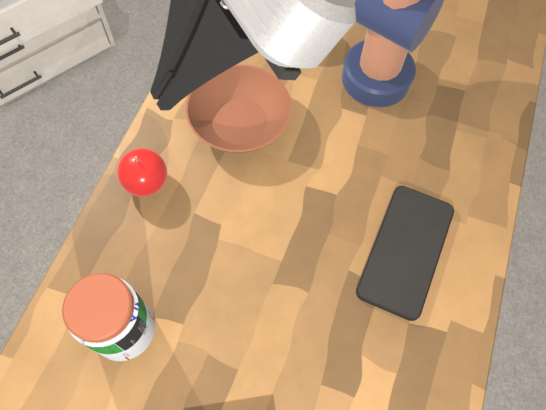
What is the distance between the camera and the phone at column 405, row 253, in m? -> 0.630 meters
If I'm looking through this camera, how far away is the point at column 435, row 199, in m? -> 0.661 meters
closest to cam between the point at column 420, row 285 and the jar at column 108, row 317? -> The jar at column 108, row 317
